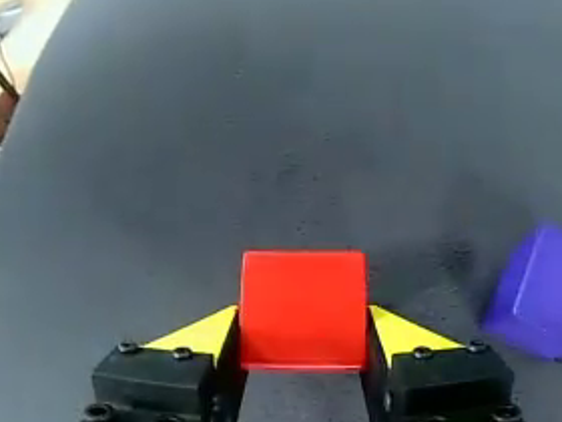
the purple cube at (550, 290) vs the spot at pixel (424, 388) farther: the purple cube at (550, 290)
farther from viewpoint the spot at pixel (376, 260) vs the spot at pixel (33, 191): the spot at pixel (33, 191)
camera range to the spot at pixel (59, 374): 135 mm
the spot at pixel (468, 177) distance from viewpoint: 147 mm
